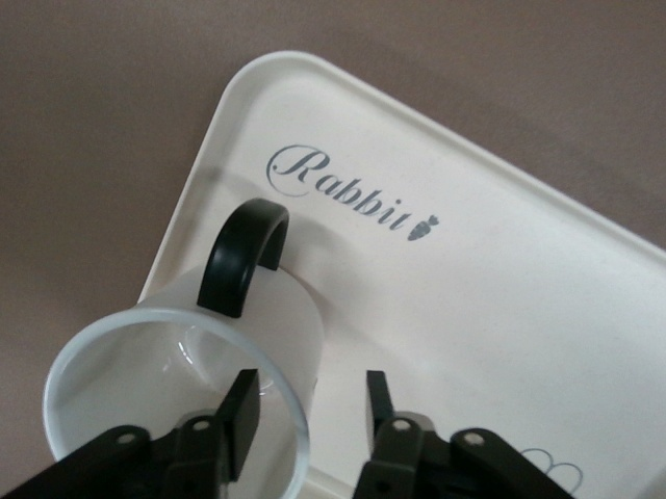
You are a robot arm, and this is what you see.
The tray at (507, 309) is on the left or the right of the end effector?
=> Right
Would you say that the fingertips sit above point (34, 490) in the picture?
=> Yes
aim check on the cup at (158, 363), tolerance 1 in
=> No
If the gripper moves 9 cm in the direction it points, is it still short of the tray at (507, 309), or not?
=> No
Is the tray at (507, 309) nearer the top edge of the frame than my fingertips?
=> Yes
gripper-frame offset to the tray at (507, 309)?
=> 97 mm right; 31 mm up; 42 mm forward
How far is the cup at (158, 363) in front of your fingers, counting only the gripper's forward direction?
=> 33 mm
